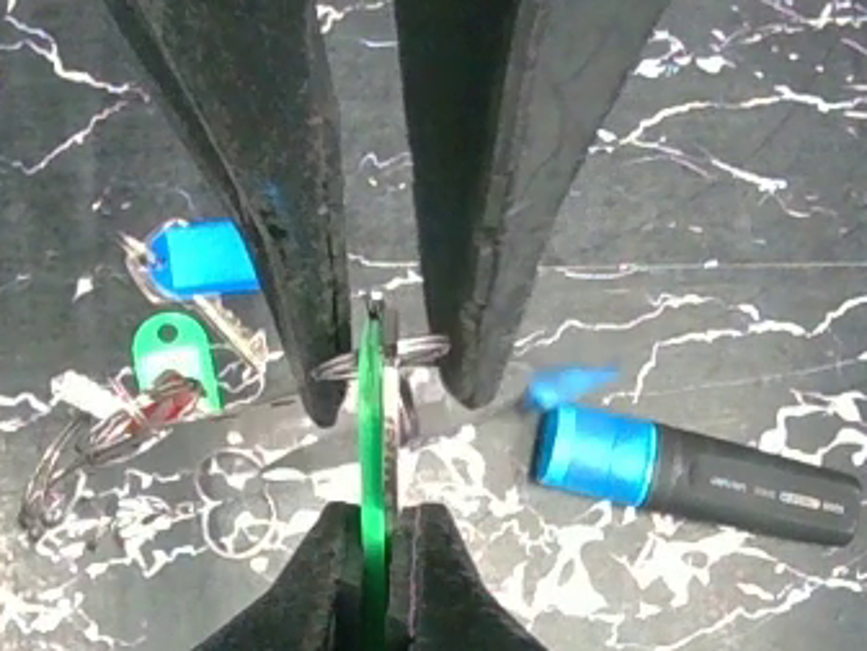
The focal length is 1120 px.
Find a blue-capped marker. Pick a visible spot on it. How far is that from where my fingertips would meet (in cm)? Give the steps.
Where the fingertips would meet: at (384, 527), depth ≈ 14.9 cm
Blue-capped marker: at (612, 458), depth ≈ 34.0 cm
Forward = object depth − fingertip depth = 34.0 − 14.9 = 19.1 cm
Right of the fingertips ≈ 5.9 cm
Down from the fingertips ≈ 0.2 cm
Total distance = √(forward² + right² + down²) = √(19.1² + 5.9² + 0.2²) = 20.0 cm
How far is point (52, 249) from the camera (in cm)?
33.4
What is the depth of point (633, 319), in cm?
36.2
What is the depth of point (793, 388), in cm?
36.9
